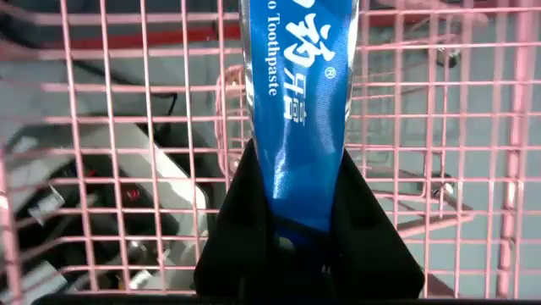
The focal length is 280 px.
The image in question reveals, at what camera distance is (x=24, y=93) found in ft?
2.73

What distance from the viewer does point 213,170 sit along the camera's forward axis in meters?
0.77

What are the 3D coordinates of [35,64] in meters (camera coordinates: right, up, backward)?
(-0.702, 0.268, -0.807)

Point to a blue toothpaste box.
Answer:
(297, 93)

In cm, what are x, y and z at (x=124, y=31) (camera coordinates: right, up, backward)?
(-37.3, 31.2, -69.1)

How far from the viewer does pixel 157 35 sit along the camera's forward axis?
2.285 feet

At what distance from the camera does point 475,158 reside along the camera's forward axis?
2.623 ft

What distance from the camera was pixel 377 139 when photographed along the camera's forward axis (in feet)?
2.57

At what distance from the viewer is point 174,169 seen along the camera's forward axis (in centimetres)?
58.6

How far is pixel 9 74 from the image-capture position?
32.16 inches

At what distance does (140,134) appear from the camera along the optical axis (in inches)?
25.41
